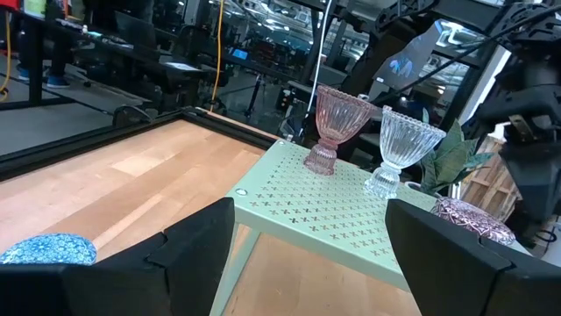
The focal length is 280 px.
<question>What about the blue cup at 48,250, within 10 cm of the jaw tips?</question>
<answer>No</answer>
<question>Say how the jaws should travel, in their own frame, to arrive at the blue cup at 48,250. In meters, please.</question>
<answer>Left: 0.202 m / down: 0.092 m / forward: 0.093 m</answer>
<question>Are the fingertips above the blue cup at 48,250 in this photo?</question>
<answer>Yes</answer>
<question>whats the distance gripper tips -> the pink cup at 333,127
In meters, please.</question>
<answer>0.203 m</answer>
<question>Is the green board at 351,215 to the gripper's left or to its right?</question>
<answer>Right</answer>
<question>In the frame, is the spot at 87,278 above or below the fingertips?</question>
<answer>Below</answer>
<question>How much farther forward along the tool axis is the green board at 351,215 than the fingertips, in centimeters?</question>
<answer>12.4 cm</answer>
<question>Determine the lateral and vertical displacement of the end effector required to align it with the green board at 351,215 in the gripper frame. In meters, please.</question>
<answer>Right: 0.050 m / down: 0.076 m</answer>
